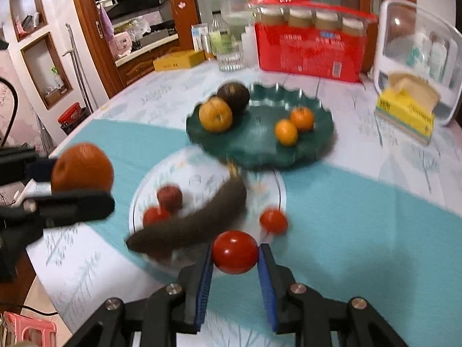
**Question:** Does the width of the tomato exceed 6.3cm? (yes/no)
**Answer:** no

**Question:** between the green plate and the tomato which is further from camera
**Answer:** the green plate

